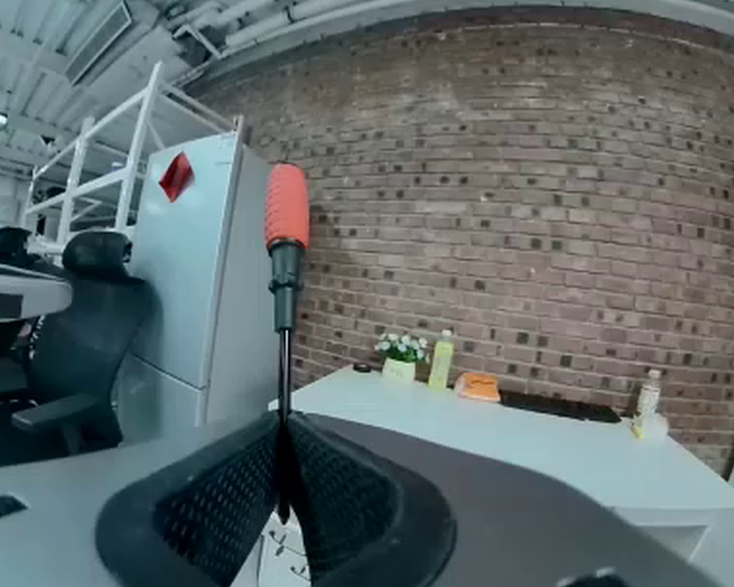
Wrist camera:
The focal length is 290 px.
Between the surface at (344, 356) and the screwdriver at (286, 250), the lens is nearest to the screwdriver at (286, 250).
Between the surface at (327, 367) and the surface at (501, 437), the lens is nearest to the surface at (501, 437).
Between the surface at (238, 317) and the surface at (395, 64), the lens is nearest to the surface at (238, 317).
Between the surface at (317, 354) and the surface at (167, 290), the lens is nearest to the surface at (167, 290).
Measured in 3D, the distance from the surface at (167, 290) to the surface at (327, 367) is 0.773 m.
